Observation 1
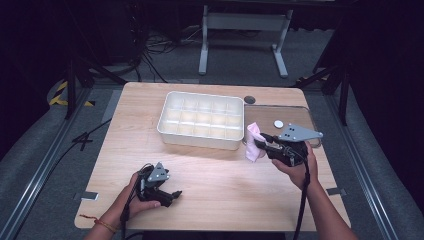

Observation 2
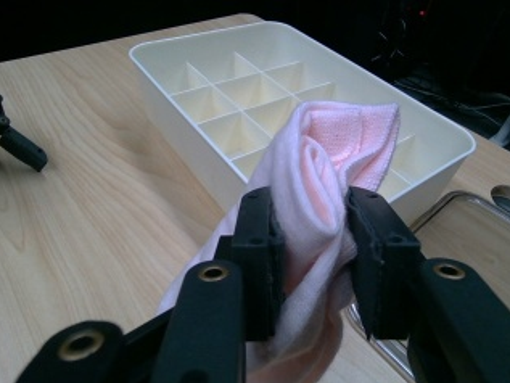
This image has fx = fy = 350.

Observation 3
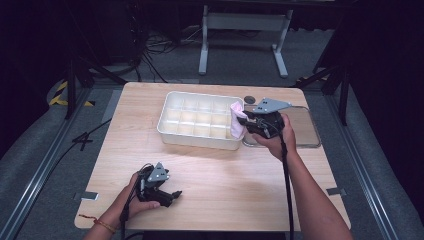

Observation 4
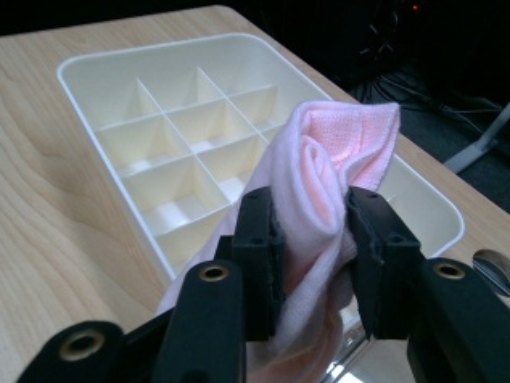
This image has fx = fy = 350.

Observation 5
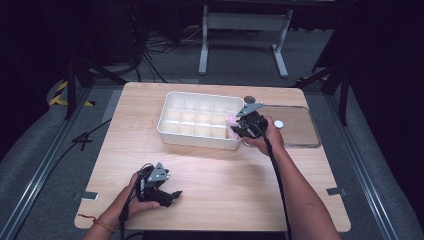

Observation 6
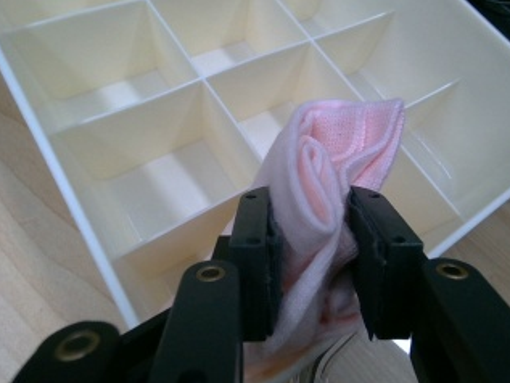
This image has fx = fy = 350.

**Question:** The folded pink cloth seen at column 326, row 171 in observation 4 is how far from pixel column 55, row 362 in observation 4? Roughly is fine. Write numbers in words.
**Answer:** seven centimetres

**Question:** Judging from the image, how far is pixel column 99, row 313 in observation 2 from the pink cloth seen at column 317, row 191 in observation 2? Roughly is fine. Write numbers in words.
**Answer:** twenty-one centimetres

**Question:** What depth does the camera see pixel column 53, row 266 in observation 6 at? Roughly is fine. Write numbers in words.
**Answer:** seventeen centimetres

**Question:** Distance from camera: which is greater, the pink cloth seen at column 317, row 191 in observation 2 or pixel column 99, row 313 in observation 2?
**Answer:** pixel column 99, row 313 in observation 2

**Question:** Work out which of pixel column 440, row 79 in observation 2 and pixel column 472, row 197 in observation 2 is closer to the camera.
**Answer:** pixel column 472, row 197 in observation 2

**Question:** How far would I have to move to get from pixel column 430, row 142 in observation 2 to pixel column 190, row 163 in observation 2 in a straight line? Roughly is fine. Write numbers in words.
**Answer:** twenty-three centimetres

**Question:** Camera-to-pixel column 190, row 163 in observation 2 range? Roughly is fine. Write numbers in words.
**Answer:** thirty-three centimetres

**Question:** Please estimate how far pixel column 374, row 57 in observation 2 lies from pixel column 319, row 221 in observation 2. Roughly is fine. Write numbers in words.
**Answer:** one hundred eighty-four centimetres

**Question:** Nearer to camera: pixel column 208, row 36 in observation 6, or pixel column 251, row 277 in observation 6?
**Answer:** pixel column 251, row 277 in observation 6

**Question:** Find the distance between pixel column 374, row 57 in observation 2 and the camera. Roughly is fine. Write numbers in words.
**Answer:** one hundred seventy centimetres

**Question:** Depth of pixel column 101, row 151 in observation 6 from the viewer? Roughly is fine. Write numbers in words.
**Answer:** sixteen centimetres

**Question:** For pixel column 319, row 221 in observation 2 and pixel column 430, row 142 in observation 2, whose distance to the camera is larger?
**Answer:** pixel column 430, row 142 in observation 2

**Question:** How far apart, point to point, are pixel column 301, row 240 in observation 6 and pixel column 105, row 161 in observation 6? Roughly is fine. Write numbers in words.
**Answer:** twelve centimetres

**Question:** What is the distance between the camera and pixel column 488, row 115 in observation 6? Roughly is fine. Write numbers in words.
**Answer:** eighteen centimetres

